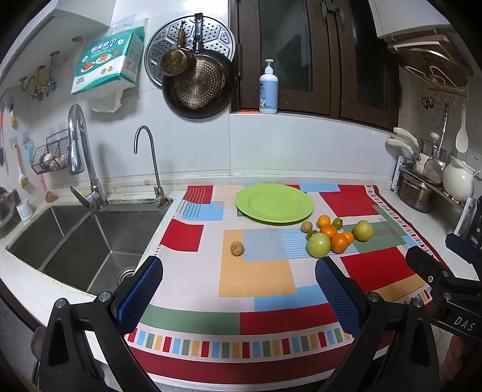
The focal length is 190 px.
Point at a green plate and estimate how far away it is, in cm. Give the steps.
Position in the image: (275, 203)
Edges: (235, 199), (313, 207)
Apparent span = √((313 − 235)² + (207 − 199)²) = 78 px
True span ≈ 21.6 cm
Depth = focal length × true span / apparent span = 190 × 21.6 / 78 = 52.6 cm
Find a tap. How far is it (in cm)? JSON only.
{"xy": [89, 200], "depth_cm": 47.5}
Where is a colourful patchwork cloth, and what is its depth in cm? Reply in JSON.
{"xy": [251, 317], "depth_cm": 23.2}
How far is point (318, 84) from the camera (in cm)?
51.7
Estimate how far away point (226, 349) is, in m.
0.187
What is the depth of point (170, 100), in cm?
45.9
